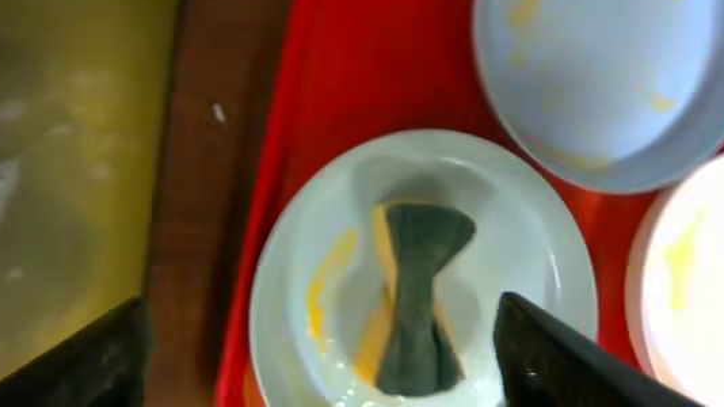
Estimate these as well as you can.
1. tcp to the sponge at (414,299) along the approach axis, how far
Around 9.4 centimetres forward.
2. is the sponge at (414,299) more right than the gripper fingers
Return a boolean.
True
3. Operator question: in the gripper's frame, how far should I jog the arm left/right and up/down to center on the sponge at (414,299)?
Shift 4.3 centimetres right and 8.2 centimetres down.
